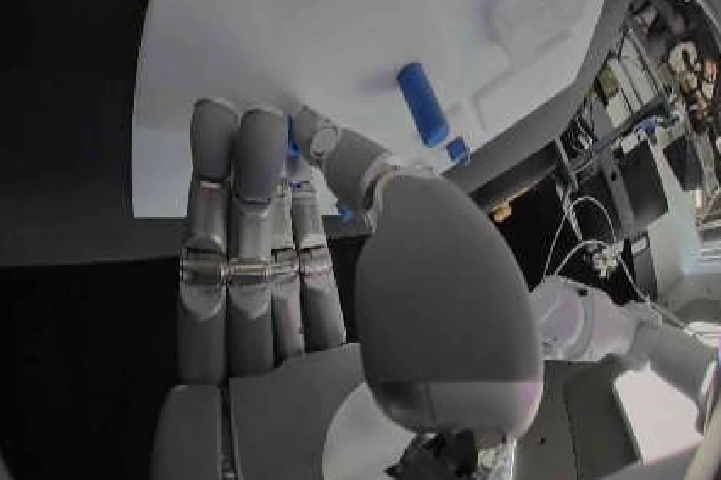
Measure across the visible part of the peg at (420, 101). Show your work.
Physical size: about 4.0 cm
Endpoints: (405, 67), (440, 144)
Size in pixels = sqrt((440 - 405)^2 + (144 - 67)^2) = 85 px
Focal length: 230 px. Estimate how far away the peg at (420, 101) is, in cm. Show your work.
Depth = focal length * physical size / size in pixels = 230 * 4.0 / 85 = 10.8 cm
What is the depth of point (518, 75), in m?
0.164
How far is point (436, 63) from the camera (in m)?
0.133
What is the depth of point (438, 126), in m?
0.107
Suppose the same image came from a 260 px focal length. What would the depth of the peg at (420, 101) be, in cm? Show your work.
Depth = focal length * physical size / size in pixels = 260 * 4.0 / 85 = 12.2 cm
